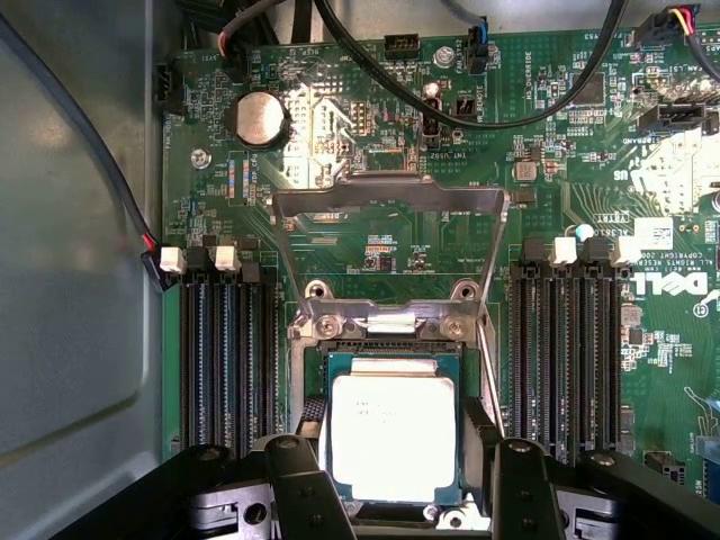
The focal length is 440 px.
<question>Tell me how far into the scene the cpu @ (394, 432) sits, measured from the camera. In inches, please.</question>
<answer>That's 5.9in.</answer>
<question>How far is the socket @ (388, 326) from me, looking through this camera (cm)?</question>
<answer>Close to 16.2cm.</answer>
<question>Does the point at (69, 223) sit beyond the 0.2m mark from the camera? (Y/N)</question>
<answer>N</answer>
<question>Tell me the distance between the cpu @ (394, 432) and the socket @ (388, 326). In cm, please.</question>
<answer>Best guess: 3.7cm.</answer>
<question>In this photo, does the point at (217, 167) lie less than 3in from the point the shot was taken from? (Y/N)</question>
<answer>N</answer>
